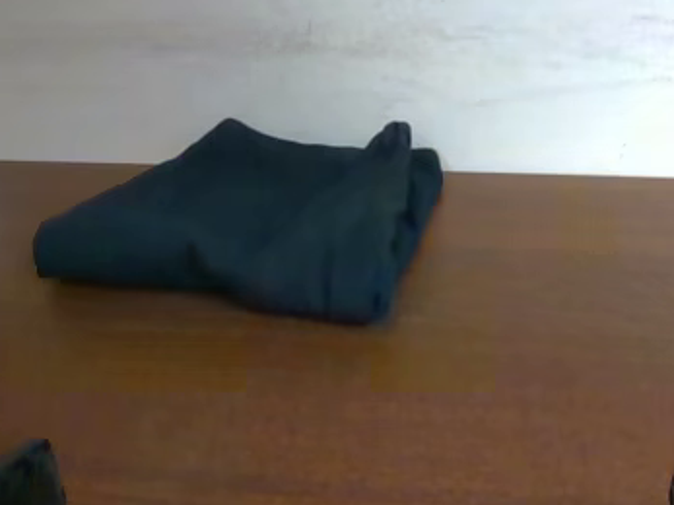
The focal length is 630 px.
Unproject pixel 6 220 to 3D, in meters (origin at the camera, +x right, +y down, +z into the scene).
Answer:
(-0.299, -0.029, 0.588)

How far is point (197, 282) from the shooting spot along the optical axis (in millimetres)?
446

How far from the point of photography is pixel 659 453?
1.004 feet

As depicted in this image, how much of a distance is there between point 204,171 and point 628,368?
362 millimetres

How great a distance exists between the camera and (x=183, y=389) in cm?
37.2

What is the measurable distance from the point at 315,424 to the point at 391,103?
364 mm

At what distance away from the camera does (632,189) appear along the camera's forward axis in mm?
569

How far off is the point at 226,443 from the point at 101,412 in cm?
7.8

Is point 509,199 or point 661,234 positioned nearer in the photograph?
point 661,234

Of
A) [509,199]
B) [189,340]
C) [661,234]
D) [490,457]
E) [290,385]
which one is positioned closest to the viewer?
[490,457]

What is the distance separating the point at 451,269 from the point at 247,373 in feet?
0.578

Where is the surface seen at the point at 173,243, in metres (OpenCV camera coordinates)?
(-0.110, -0.006, 0.435)

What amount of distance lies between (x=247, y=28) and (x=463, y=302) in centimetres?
34.6

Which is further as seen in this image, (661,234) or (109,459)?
(661,234)

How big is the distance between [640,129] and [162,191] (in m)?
0.430

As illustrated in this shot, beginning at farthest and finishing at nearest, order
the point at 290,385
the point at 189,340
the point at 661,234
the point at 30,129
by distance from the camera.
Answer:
the point at 30,129
the point at 661,234
the point at 189,340
the point at 290,385

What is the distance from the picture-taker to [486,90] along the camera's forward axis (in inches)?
23.02

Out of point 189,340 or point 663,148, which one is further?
point 663,148

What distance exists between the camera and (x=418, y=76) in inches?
23.29

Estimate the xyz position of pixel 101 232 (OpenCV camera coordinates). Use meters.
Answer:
(-0.161, -0.014, 0.445)

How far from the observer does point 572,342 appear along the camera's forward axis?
0.386 metres

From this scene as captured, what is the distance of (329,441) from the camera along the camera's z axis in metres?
0.329

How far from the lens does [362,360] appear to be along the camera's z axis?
384 mm
